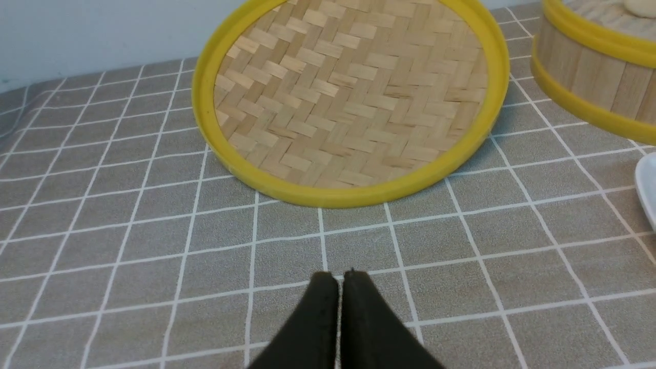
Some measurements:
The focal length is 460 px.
Does point (131, 132) or point (368, 248) sit farther from the camera? -> point (131, 132)
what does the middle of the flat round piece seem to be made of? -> woven bamboo strips
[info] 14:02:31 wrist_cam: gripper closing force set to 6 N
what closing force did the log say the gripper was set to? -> 6 n
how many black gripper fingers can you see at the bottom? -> two
How much distance separates the camera from the basket wall near (590, 77) (meters)? -> 0.358
Figure out the depth difference between point (69, 240) and the closer point (127, 319)
[meters] -> 0.056
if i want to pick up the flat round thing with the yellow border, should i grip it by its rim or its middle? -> rim
